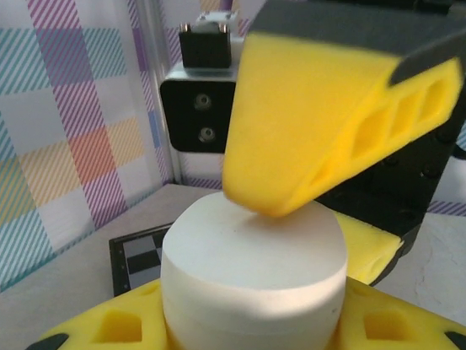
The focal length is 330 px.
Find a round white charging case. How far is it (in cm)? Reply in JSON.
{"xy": [254, 283], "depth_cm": 5.4}
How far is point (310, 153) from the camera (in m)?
0.062
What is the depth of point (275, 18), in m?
0.077
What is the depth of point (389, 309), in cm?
6.5
